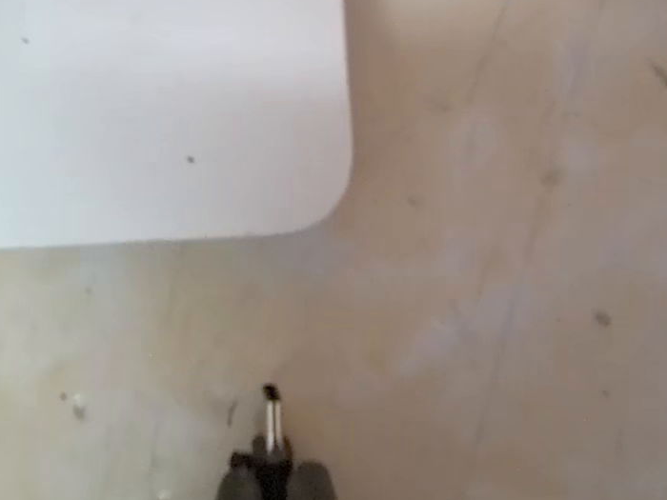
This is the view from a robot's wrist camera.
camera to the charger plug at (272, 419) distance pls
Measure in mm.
105 mm.
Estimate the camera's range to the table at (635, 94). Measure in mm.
97 mm.
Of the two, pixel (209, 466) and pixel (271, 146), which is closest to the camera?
Pixel (271, 146).
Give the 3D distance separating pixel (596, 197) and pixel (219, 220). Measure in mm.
55 mm.
